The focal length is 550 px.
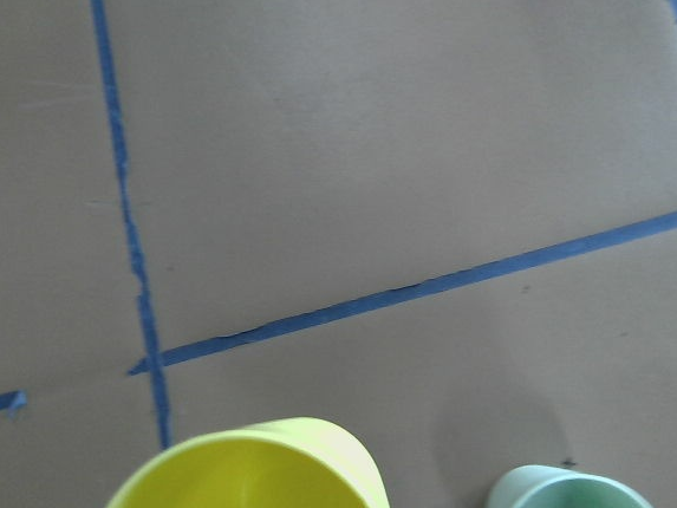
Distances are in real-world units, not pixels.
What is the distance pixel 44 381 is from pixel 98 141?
0.553 feet

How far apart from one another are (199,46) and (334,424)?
28.2 centimetres

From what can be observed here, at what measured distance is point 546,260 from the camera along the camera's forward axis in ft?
1.157

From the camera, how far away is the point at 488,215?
14.19 inches

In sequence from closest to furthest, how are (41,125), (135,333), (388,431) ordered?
(388,431)
(135,333)
(41,125)

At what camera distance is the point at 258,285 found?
362mm

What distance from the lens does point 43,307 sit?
0.370m

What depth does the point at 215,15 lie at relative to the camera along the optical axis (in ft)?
1.318

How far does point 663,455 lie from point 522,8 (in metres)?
0.308

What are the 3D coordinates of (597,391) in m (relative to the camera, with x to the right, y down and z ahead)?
(0.159, 0.085, 0.336)

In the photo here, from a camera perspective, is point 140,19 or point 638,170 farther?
point 140,19

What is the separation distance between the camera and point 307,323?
355mm

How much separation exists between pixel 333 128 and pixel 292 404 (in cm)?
18.7

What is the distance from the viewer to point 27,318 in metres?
0.369

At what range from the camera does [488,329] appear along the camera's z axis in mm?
347

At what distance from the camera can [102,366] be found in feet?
1.179

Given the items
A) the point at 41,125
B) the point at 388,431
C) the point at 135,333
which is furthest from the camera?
the point at 41,125

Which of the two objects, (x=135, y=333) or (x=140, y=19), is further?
(x=140, y=19)

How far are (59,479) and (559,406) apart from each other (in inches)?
12.48

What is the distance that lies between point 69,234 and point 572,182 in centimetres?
34.3

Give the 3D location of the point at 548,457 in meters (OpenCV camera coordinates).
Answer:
(0.127, 0.123, 0.331)

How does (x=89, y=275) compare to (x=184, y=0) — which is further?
(x=184, y=0)

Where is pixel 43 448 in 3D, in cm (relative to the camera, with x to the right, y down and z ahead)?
(-19.0, 12.5, 35.2)
